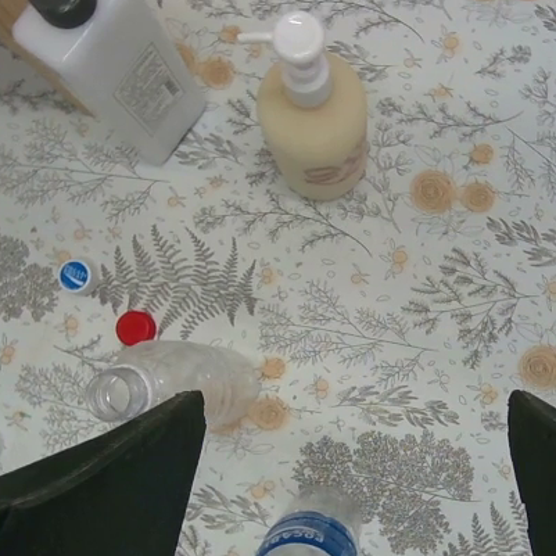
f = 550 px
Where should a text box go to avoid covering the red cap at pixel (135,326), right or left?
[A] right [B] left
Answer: [A] right
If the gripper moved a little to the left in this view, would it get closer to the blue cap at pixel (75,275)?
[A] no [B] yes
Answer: [B] yes
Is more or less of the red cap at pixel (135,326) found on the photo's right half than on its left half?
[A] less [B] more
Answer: [A] less
